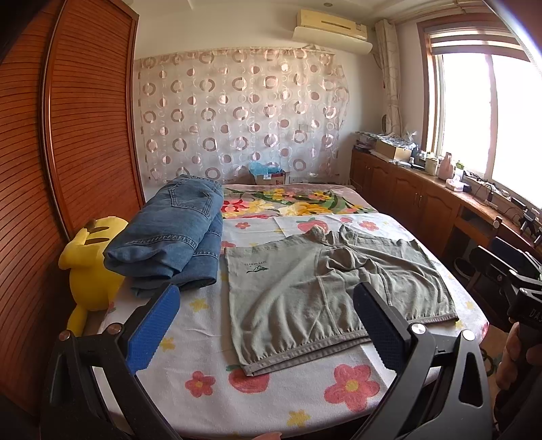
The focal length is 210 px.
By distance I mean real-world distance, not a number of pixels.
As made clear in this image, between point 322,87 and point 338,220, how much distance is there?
76.44 inches

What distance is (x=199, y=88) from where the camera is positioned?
1649mm

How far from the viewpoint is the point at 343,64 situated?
1.651 metres

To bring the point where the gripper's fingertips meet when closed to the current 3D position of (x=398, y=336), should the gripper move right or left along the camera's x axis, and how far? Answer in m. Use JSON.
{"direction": "right", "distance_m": 0.051}

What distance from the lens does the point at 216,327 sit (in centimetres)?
26.1

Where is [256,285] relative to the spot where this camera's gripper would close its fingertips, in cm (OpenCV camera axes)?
(-1.6, 5.7, 20.4)

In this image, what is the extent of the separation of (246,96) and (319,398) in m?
2.187

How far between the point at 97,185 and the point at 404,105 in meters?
2.607

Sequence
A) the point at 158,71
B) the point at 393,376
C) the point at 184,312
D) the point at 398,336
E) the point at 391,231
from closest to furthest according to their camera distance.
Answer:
the point at 398,336 → the point at 393,376 → the point at 184,312 → the point at 391,231 → the point at 158,71

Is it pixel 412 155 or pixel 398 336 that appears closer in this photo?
pixel 398 336

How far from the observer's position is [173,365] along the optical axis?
0.660 ft

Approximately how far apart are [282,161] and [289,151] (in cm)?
13.2

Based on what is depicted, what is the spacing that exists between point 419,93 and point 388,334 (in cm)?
235.6

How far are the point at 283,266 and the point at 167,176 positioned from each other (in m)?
2.073

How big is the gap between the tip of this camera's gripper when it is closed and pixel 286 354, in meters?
0.152

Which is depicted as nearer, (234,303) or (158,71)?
(234,303)

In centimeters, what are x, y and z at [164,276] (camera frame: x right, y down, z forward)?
(-15.1, 7.0, 28.0)

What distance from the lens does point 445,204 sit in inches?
41.34

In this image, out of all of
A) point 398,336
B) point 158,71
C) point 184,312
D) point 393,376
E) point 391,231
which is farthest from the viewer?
point 158,71

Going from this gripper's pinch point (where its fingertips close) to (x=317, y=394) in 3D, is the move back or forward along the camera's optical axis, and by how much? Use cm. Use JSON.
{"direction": "forward", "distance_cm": 4.6}

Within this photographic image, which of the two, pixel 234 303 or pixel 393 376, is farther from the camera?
pixel 234 303

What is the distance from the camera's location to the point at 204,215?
37.9 centimetres

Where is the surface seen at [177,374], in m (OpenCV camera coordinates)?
(-0.106, 0.174, 0.191)

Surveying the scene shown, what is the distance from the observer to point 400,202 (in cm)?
153.3

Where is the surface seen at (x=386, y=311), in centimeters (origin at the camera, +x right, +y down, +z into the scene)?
(5.2, 3.6, 7.6)

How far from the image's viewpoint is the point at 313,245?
428 millimetres

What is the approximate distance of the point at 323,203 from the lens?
130.3cm
